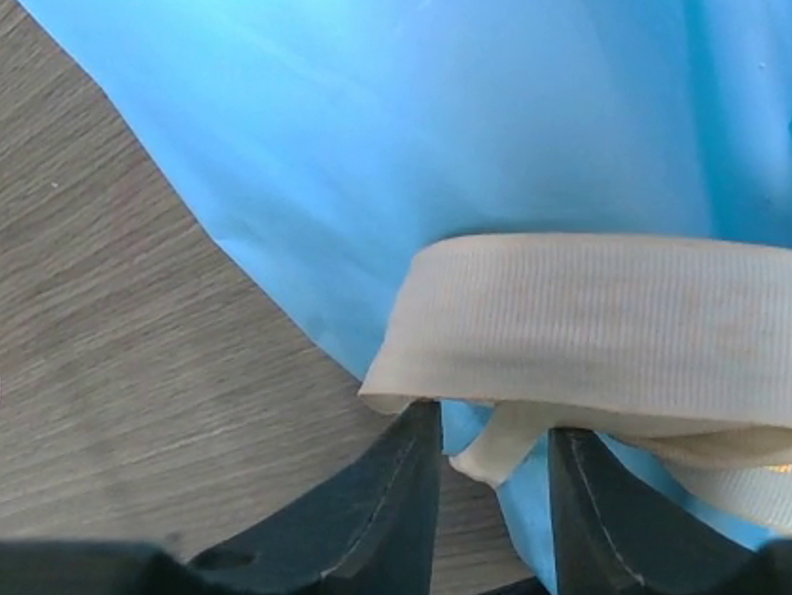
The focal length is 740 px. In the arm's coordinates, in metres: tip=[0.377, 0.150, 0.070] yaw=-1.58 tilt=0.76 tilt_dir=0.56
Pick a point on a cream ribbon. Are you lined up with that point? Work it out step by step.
Cream ribbon: at (736, 360)
Spot straight below the gripper: (498, 426)
Error right in the picture ≈ 0.047 m
Error up in the picture ≈ 0.022 m
Picture right, in the arm's axes = (cos(yaw), sin(yaw)) = (cos(-1.58), sin(-1.58)) = (-0.009, -1.000)
Picture up, in the arm's axes = (-sin(yaw), cos(yaw)) = (1.000, -0.009)
Move = error right * picture right + error up * picture up = 0.047 * (-0.009, -1.000) + 0.022 * (1.000, -0.009) = (0.022, -0.047) m
Target = tip + move = (0.377, 0.150) + (0.022, -0.047) = (0.399, 0.103) m
Distance to move = sqrt(0.022^2 + (-0.047)^2) = 0.052 m
Lined up (within 0.02 m)? 0.052 >= 0.02, so no
